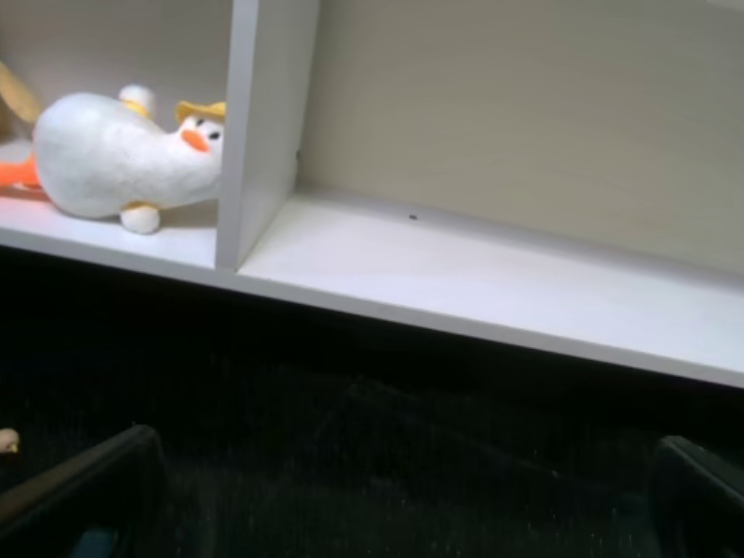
measured fingertip distance to the white duck @ (115, 168) (metres): 0.27
